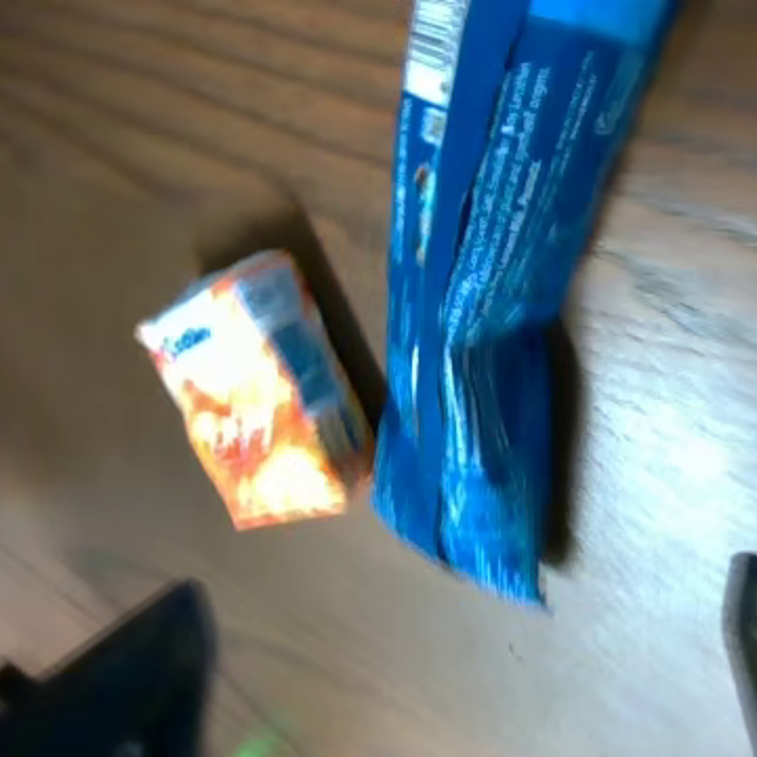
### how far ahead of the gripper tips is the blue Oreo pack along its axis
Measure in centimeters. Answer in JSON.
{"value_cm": 4.7}

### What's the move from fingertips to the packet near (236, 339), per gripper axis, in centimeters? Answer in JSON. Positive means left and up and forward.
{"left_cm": 6.0, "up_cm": 0.2, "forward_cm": 10.2}

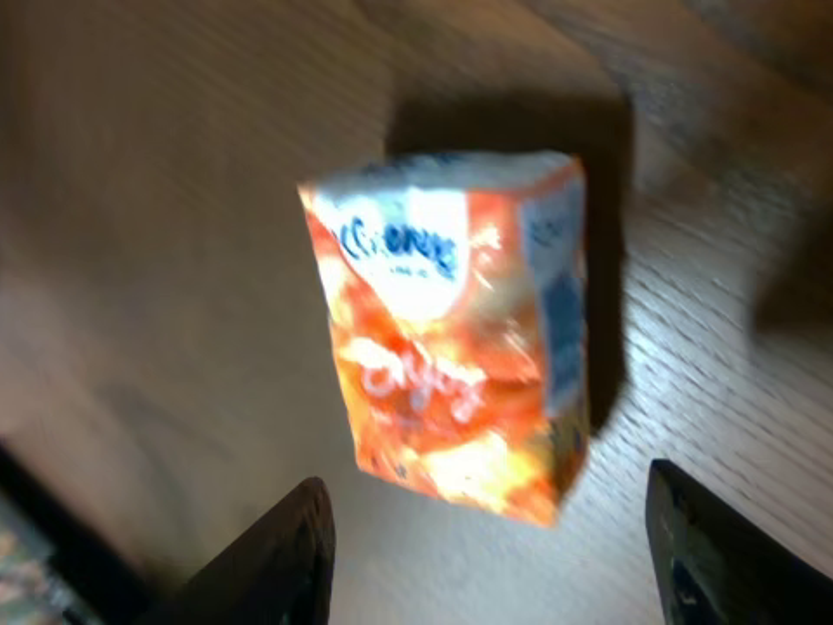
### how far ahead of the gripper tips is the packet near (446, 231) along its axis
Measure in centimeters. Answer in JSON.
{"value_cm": 1.9}

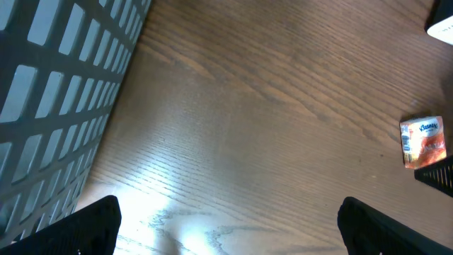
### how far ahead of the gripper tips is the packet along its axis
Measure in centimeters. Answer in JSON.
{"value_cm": 24.0}

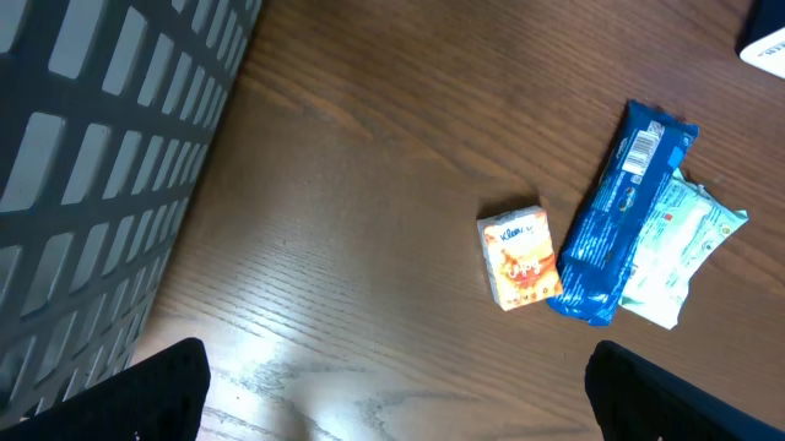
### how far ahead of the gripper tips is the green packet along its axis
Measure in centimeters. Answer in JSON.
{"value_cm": 22.0}

